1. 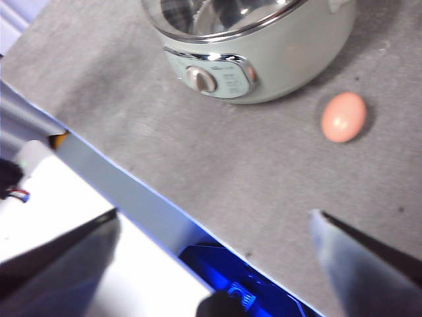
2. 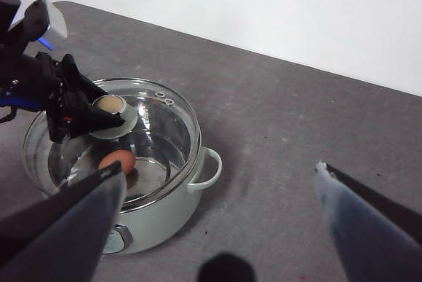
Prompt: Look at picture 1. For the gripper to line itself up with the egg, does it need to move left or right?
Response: right

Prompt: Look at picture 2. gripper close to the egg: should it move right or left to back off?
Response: right

